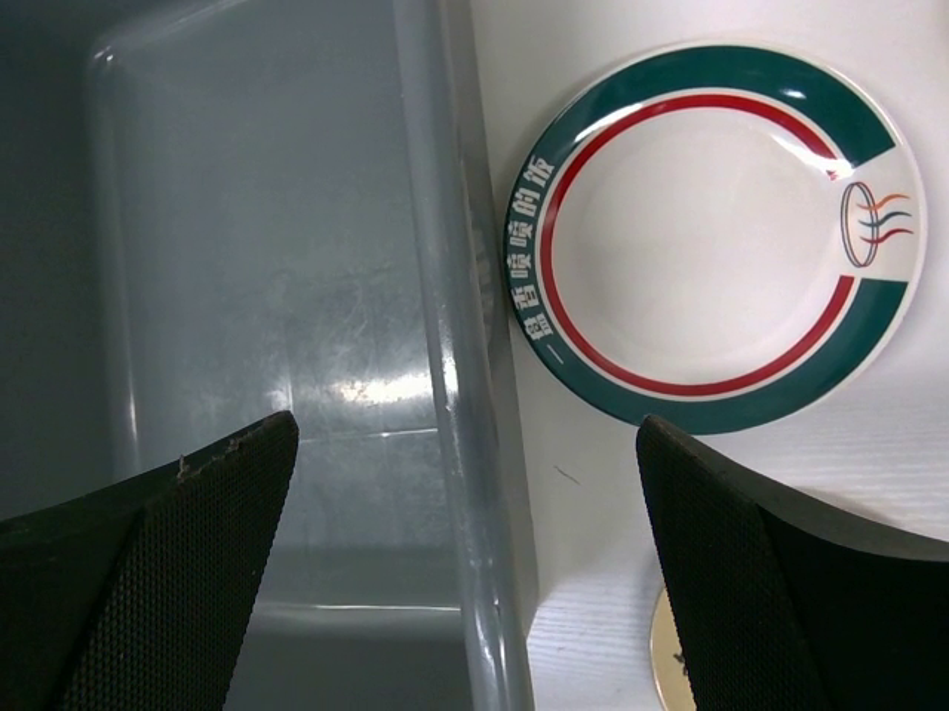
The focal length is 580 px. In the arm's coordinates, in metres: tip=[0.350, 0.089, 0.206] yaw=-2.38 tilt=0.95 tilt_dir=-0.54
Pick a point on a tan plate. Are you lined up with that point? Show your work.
Tan plate: at (670, 677)
Going straight down, the gripper lands at: (592, 397)
Offset right in the picture ~ 0.039 m
Offset up in the picture ~ -0.148 m
Picture right, in the arm's axes = (cos(yaw), sin(yaw)) = (cos(-2.38), sin(-2.38)) = (-0.724, -0.690)
Picture up, in the arm's axes = (-sin(yaw), cos(yaw)) = (0.690, -0.724)
Move = offset right * picture right + offset up * picture up = 0.039 * (-0.724, -0.690) + (-0.148) * (0.690, -0.724) = (-0.130, 0.080) m
Target = tip + move = (0.350, 0.089) + (-0.130, 0.080) = (0.220, 0.169) m
Distance to move = sqrt((-0.130)**2 + 0.080**2) = 0.153 m
Lined up (within 0.02 m)? 0.153 >= 0.02, so no
